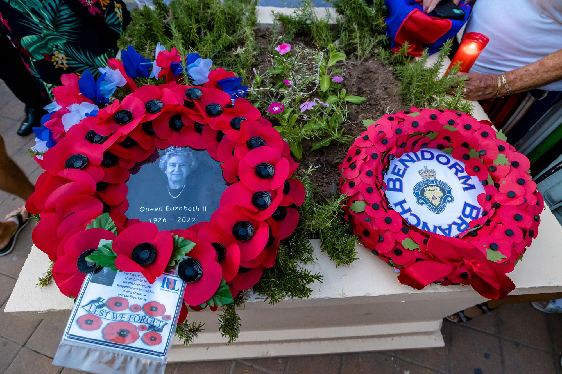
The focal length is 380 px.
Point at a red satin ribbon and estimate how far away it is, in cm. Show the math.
Position in the image: (453, 261)
Endpoints: (402, 269), (512, 282)
Apparent size = sqrt((512 - 402)^2 + (282 - 269)^2) = 111 px
Real size: about 18.2 cm
Depth = focal length * real size / apparent size = 380 * 18.2 / 111 = 62.3 cm
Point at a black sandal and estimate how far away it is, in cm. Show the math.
Position in the image: (467, 319)
Endpoints: (449, 320), (494, 308)
Apparent size = sqrt((494 - 449)^2 + (320 - 308)^2) = 47 px
Real size: about 13.4 cm
Depth = focal length * real size / apparent size = 380 * 13.4 / 47 = 108.3 cm
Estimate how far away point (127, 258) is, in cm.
49.2
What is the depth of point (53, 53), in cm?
92.3
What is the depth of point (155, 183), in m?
0.636
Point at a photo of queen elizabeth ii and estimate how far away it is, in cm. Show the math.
Position in the image: (175, 188)
Endpoints: (129, 202), (221, 174)
Apparent size = sqrt((221 - 129)^2 + (202 - 174)^2) = 96 px
Real size: about 16.2 cm
Depth = focal length * real size / apparent size = 380 * 16.2 / 96 = 64.1 cm
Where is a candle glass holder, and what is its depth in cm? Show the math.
Position in the image: (468, 51)
Endpoints: (447, 71), (481, 34)
Apparent size = sqrt((481 - 447)^2 + (71 - 34)^2) = 50 px
Real size: about 12.5 cm
Depth = focal length * real size / apparent size = 380 * 12.5 / 50 = 95.0 cm
